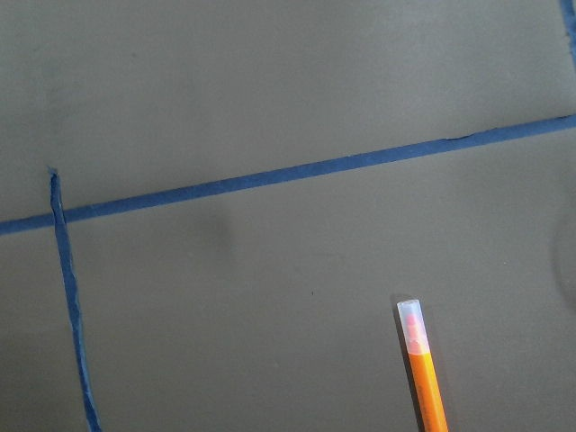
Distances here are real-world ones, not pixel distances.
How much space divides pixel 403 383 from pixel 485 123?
0.20 m

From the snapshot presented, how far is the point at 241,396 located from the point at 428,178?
0.21m

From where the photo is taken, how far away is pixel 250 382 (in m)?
0.31

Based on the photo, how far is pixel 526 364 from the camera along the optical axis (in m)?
0.30

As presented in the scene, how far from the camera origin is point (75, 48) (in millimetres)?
317

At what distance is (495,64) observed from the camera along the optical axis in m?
0.31

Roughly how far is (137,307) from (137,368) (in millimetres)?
45

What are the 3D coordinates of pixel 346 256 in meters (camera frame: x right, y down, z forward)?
(0.043, 0.029, 0.308)

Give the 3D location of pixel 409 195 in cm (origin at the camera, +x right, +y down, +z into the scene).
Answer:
(8.9, -1.6, 30.8)

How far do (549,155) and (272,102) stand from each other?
0.21m

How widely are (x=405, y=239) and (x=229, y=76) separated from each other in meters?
0.18

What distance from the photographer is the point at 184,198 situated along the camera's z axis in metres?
0.31

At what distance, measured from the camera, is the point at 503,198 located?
30.6cm

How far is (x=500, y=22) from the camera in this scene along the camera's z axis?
309mm

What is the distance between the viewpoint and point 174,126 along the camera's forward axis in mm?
314

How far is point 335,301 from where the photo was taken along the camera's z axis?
0.31 m

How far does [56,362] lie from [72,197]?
4.89 inches

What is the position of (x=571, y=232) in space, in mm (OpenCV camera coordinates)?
(207, 11, 304)
